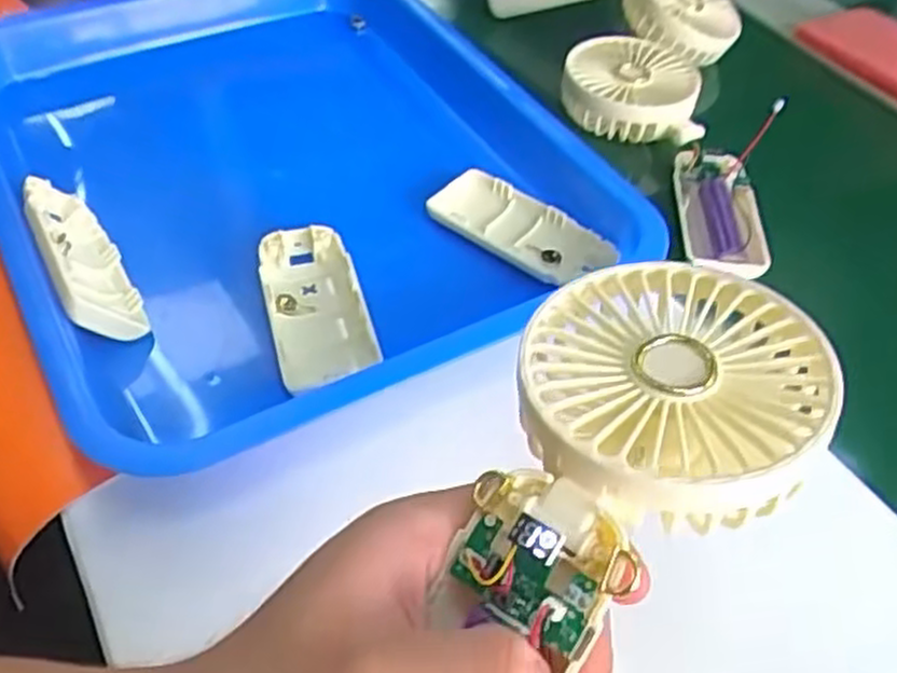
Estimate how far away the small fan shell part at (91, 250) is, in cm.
42.0
